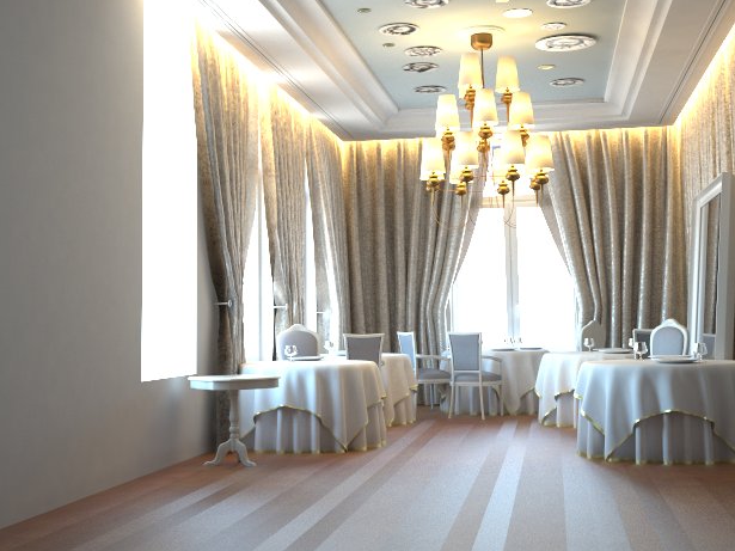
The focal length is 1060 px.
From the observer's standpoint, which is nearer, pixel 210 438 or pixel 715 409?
pixel 715 409

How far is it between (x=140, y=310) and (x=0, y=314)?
2.27 meters

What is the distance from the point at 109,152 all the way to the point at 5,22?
68.1 inches

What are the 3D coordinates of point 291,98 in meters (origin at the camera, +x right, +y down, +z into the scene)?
(-1.00, -2.30, 13.66)

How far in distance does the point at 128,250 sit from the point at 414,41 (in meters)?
4.61

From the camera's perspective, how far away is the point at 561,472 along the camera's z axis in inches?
343

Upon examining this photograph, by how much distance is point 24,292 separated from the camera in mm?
6799

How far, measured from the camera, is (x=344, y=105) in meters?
13.7

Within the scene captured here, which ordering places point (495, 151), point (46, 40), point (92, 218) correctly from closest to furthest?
point (46, 40), point (92, 218), point (495, 151)

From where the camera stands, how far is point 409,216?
16462 millimetres

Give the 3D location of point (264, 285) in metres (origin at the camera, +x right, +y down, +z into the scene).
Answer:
(-1.26, 0.11, 12.95)

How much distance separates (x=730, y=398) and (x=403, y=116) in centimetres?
756

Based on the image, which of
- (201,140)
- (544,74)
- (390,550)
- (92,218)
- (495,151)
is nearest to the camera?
(390,550)

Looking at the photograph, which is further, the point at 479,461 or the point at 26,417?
the point at 479,461

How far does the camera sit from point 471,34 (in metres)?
11.2

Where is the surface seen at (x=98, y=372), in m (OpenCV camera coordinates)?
(-2.01, 0.72, 7.91)

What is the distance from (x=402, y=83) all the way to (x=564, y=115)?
9.24 feet

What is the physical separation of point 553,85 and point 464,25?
318 centimetres

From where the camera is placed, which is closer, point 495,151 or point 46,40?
point 46,40

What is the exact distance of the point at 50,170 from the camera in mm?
7171

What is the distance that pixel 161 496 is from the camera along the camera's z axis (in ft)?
25.2

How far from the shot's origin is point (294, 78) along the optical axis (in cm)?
1214

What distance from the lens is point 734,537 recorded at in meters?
6.08
